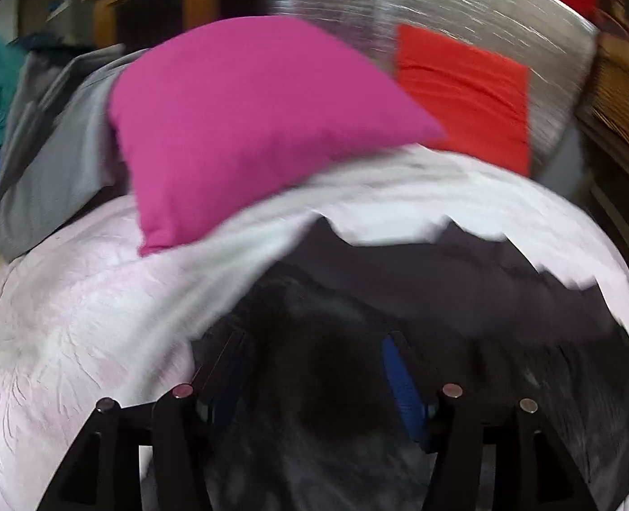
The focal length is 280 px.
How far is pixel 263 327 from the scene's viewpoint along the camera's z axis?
17.5 cm

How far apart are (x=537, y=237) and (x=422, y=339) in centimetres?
32.5

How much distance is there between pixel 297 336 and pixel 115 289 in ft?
0.652

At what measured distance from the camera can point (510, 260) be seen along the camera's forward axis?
0.267 metres

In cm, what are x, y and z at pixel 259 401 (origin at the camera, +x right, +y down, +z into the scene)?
(-3.2, 8.4, 14.2)

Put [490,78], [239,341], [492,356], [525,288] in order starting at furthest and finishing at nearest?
[490,78]
[525,288]
[492,356]
[239,341]

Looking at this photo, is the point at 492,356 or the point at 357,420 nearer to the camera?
the point at 357,420

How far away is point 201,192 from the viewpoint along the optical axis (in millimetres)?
254

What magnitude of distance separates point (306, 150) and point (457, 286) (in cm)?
20.3

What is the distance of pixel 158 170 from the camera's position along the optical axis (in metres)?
0.245

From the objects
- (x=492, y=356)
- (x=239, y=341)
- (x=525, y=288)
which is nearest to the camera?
(x=239, y=341)

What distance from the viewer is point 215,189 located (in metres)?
0.259

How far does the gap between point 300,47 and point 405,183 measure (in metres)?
0.242

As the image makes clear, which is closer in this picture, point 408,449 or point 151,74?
point 408,449

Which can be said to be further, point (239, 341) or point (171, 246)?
point (171, 246)

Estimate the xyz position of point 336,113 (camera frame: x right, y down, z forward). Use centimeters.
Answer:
(2.3, -15.6, 27.4)

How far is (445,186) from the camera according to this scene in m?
0.378

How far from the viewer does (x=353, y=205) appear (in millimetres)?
324

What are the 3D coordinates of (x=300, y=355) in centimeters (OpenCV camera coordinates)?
(-0.8, 6.1, 16.1)

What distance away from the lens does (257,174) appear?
271mm

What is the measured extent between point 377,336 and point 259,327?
0.258 ft

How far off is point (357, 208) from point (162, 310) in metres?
0.236

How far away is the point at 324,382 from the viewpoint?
5.88 inches
